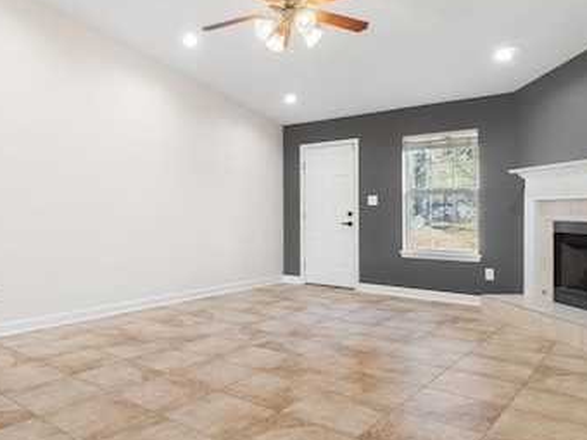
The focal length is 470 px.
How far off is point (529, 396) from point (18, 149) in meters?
4.51

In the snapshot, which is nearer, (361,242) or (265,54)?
(265,54)

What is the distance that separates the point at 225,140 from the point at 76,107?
7.71 ft

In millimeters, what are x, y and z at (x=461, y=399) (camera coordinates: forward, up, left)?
(3079, -1098, -998)

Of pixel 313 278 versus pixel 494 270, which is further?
pixel 313 278

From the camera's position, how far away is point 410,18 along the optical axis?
430cm

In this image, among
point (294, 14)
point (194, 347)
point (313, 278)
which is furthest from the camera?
point (313, 278)

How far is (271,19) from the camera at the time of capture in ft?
10.6

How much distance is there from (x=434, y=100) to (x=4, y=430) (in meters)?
5.84

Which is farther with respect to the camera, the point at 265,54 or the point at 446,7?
the point at 265,54

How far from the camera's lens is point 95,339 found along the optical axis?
4035 mm

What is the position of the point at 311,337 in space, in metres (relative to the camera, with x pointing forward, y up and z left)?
(4.40, -1.08, -0.13)

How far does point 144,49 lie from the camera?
16.9 ft

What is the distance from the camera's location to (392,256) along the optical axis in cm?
671

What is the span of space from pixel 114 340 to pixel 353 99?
4288 mm

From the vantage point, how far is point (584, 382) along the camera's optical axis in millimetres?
3512

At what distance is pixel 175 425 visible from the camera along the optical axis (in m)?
2.49

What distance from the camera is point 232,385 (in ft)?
10.2

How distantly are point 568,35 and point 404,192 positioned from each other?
261cm

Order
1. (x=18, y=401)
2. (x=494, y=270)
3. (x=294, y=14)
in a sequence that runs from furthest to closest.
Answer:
(x=494, y=270) > (x=294, y=14) > (x=18, y=401)

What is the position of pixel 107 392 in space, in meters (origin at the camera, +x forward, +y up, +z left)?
(2.86, -1.10, 1.20)

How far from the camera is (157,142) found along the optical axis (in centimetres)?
551

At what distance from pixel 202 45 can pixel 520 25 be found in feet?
9.86
